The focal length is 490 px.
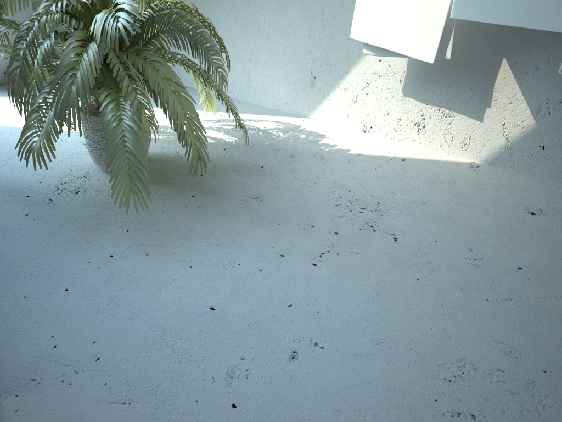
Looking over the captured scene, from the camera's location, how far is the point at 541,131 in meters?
2.11

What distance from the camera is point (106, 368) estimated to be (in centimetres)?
126

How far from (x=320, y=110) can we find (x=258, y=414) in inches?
74.1

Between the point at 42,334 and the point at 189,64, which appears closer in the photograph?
the point at 42,334

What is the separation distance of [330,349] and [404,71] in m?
1.52

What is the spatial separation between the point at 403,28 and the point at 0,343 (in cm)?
185

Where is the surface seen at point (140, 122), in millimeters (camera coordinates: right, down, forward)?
(-476, -298, 1645)

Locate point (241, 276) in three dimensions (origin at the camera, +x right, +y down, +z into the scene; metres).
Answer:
(-0.13, 0.21, 1.58)

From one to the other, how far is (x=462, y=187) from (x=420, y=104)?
500 millimetres

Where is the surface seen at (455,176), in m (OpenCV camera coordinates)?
(0.79, -0.15, 2.20)

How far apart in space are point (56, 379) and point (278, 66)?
79.6 inches

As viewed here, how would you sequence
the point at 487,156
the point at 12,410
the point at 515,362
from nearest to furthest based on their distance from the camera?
the point at 12,410, the point at 515,362, the point at 487,156

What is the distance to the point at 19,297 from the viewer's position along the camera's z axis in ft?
4.83

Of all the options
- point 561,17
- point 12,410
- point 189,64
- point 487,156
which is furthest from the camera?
point 487,156

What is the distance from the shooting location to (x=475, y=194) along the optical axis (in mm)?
2065

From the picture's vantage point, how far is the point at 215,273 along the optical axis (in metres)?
1.59

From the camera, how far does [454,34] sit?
2.14 m

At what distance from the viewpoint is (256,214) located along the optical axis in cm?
190

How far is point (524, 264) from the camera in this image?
5.46ft

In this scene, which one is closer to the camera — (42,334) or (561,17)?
(42,334)

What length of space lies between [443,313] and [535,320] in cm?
27

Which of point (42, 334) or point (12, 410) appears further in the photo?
point (42, 334)

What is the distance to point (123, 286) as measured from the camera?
5.01 ft
